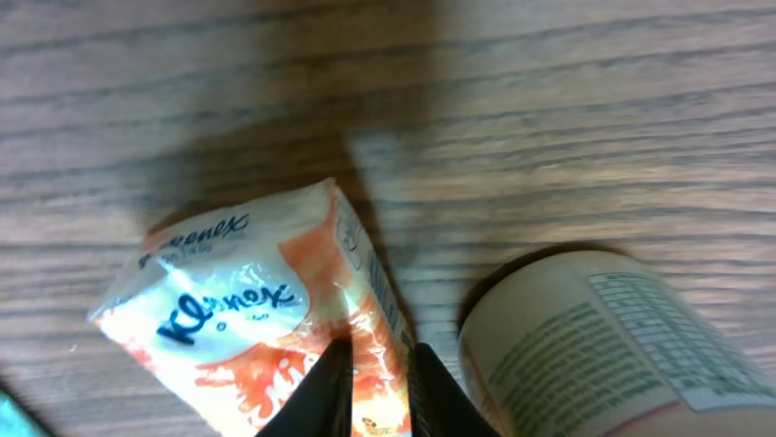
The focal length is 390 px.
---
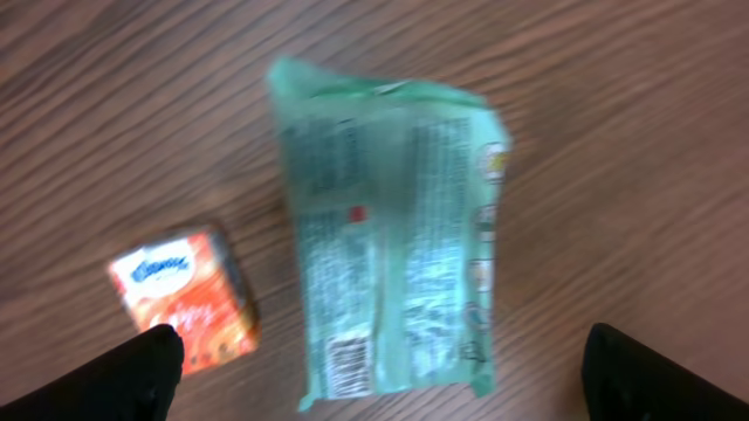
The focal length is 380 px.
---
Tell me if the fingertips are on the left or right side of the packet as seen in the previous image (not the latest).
right
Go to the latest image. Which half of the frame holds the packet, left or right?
left
